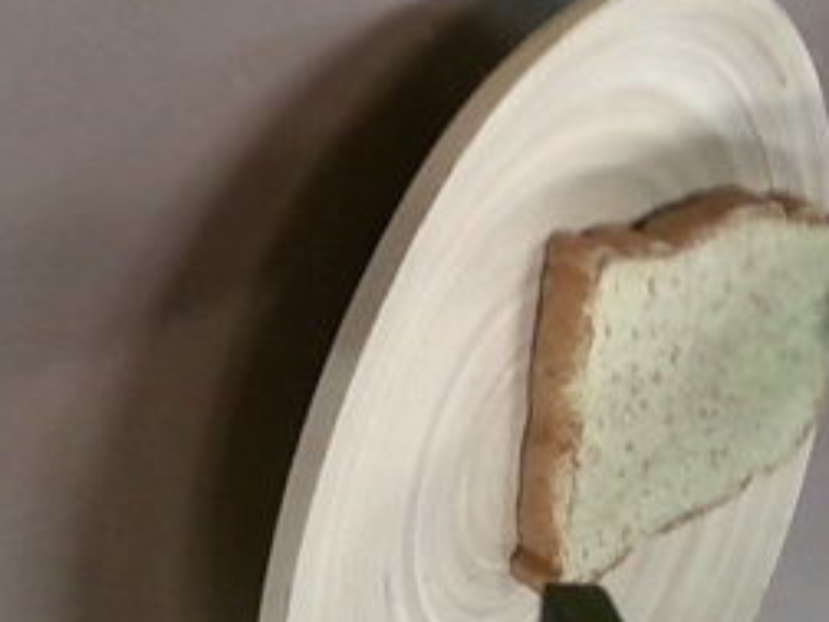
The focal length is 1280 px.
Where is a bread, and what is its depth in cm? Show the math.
Position in the image: (689, 324)
Edges: (668, 528), (702, 194)
Size in pixels = sqrt((702 - 668)**2 + (528 - 194)**2) = 336 px
True size ~ 11.2 cm
Depth = focal length * true size / size in pixels = 1280 * 11.2 / 336 = 42.7 cm
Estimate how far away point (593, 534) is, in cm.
39.3
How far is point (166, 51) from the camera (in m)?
0.272
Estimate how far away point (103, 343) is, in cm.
27.5
